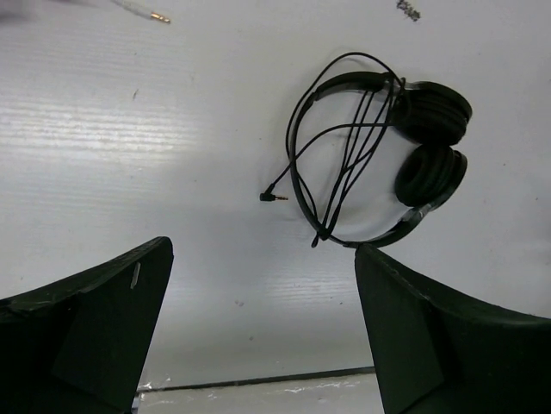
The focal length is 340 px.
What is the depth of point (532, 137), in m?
0.40
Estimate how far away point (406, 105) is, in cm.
29.7
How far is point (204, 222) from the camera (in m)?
0.31
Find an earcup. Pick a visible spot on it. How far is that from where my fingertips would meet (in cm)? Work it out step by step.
Where the fingertips would meet: pixel (261, 248), depth ≈ 14.9 cm
Earcup: pixel (429, 170), depth ≈ 30.6 cm
Forward = object depth − fingertip depth = 30.6 − 14.9 = 15.7 cm
Right of the fingertips ≈ 14.6 cm
Down from the fingertips ≈ -5.3 cm
Total distance = √(forward² + right² + down²) = √(15.7² + 14.6² + (-5.3)²) = 22.1 cm
